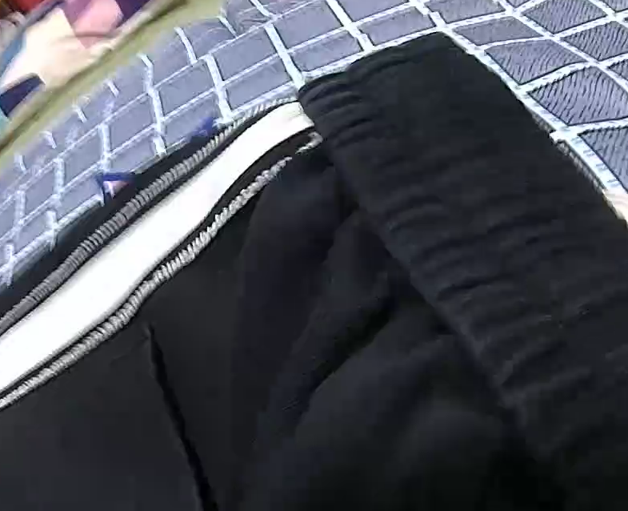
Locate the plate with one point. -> The camera can't see the plate from here.
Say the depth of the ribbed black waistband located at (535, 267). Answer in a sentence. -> The ribbed black waistband located at (535, 267) appears at a camera distance of 0.074 metres.
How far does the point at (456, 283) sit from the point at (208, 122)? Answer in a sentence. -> In the real scene, the point at (208, 122) and the point at (456, 283) are separated by 0.224 metres, point to point.
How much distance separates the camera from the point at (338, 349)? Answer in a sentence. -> The point at (338, 349) appears at a camera distance of 0.091 metres.
